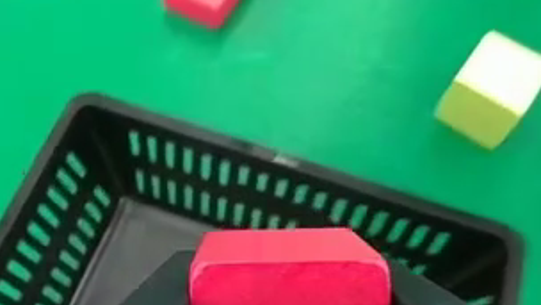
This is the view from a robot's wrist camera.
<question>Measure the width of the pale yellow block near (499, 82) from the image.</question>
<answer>roughly 30 mm</answer>
